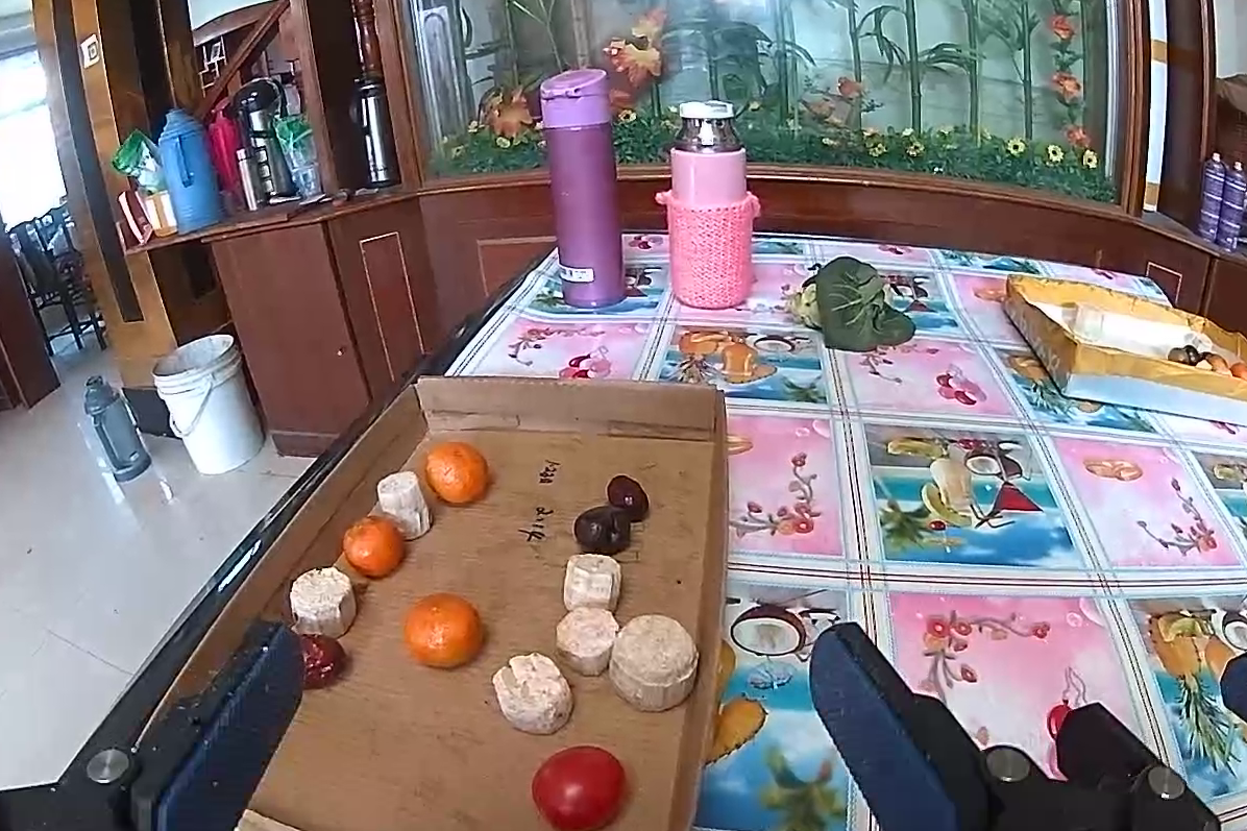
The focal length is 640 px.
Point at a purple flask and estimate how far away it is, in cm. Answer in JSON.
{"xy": [585, 191], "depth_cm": 54.7}
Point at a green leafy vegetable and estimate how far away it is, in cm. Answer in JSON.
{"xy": [858, 306], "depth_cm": 47.9}
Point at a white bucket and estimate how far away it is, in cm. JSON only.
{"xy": [209, 405], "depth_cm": 173.7}
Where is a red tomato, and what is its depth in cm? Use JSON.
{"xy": [580, 787], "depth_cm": 18.7}
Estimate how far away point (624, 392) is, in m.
0.389
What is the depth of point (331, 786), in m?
0.215
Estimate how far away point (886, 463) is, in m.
0.353
